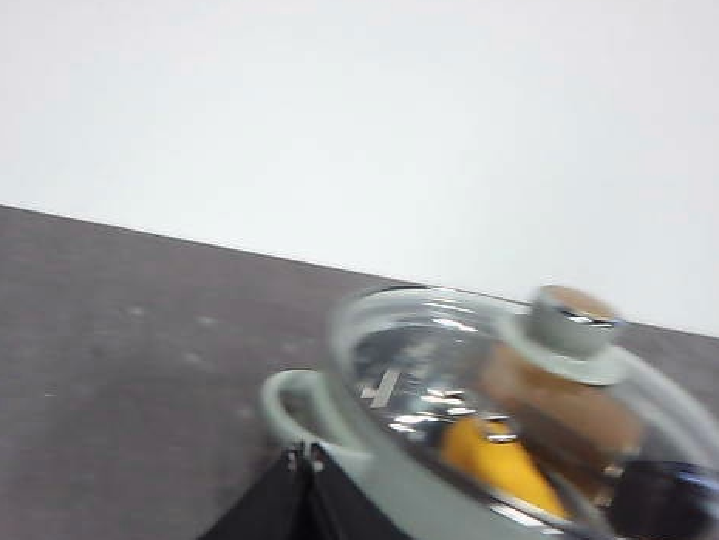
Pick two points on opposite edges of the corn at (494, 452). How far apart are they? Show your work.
Physical size ≈ 7.4 cm
Edges: (450, 425), (552, 489)
Size in pixels = √((552 - 450)² + (489 - 425)²) = 120 px
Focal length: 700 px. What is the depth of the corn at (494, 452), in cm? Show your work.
Depth = focal length · physical size / size in pixels = 700 · 7.4 / 120 = 43.2 cm
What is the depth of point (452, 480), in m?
0.29
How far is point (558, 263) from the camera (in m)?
0.96
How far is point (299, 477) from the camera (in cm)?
11.3
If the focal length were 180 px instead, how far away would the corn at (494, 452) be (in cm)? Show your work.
Depth = focal length · physical size / size in pixels = 180 · 7.4 / 120 = 11.1 cm
